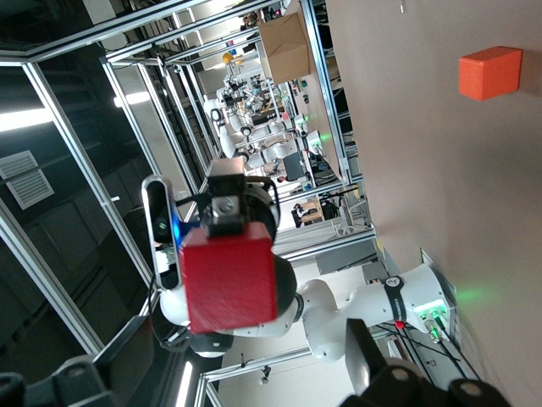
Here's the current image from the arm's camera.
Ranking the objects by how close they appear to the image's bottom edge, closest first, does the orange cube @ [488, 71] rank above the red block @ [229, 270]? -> no
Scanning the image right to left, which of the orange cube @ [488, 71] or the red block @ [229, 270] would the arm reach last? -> the red block
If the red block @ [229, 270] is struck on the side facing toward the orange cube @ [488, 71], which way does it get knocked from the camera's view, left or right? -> left
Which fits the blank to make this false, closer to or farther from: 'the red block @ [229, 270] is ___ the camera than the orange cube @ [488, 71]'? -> farther from
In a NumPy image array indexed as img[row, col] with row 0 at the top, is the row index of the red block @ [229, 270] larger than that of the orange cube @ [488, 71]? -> yes
